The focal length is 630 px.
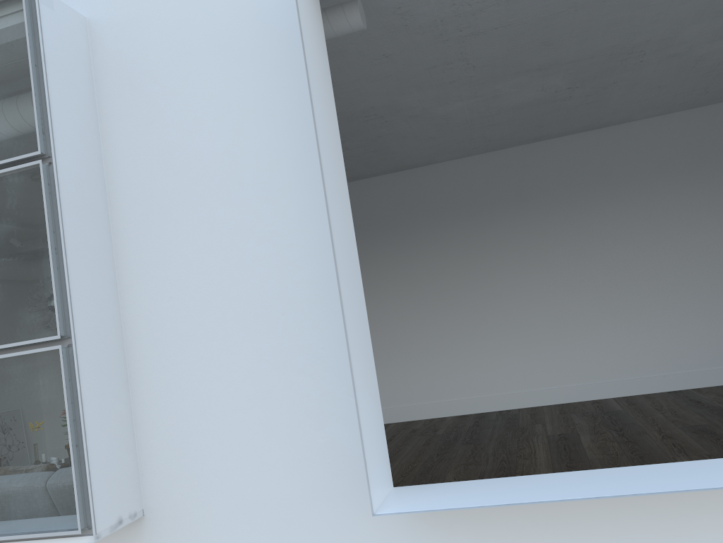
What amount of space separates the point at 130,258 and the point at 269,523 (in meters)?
1.34

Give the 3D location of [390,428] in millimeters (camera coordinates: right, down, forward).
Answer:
(359, 1924, 7668)

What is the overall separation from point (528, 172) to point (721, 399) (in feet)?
10.9

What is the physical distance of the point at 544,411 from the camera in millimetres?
7206

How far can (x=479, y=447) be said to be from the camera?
5.85 m

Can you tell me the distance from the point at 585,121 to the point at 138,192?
5.83m

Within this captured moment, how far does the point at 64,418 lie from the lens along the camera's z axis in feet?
60.3

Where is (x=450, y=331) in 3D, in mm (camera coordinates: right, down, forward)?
(1129, 760, 7979)

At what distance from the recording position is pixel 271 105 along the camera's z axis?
277 centimetres

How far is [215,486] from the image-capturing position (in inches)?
108

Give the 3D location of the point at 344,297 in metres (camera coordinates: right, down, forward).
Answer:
(-0.06, 0.10, 2.33)

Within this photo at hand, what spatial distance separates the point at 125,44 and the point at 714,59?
17.5 feet

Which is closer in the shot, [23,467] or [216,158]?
[216,158]

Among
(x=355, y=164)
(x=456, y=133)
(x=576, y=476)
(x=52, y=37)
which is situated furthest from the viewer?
(x=355, y=164)

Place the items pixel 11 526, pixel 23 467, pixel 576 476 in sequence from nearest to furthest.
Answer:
pixel 576 476 < pixel 11 526 < pixel 23 467

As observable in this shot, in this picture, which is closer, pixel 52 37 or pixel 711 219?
pixel 52 37

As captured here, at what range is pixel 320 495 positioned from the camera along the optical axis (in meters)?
2.62

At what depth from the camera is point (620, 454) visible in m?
4.80

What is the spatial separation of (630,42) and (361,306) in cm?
395

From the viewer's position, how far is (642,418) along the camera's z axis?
19.7 feet

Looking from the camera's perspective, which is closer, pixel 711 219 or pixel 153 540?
pixel 153 540

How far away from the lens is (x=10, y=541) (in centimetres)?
261

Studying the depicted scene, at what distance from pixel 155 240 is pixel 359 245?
5.55 metres
